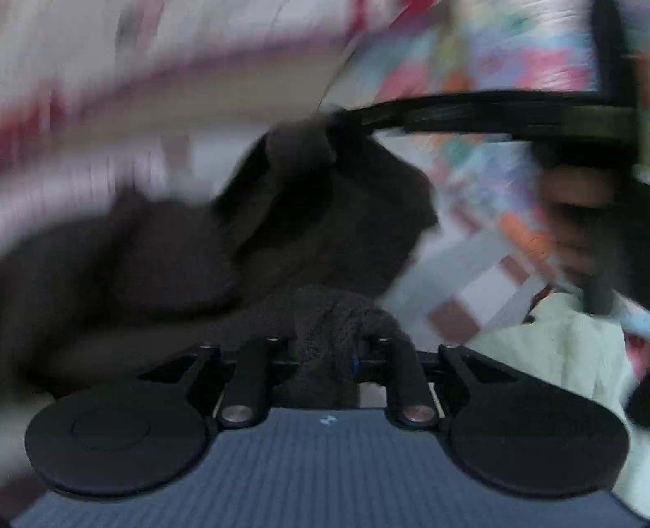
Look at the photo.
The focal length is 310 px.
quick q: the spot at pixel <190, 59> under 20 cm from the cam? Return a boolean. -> False
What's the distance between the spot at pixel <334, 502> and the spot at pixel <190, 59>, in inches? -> About 19.7 in
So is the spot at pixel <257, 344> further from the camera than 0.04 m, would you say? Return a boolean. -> True
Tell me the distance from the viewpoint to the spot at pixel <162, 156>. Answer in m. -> About 0.409 m
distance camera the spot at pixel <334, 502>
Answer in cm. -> About 4.0 cm
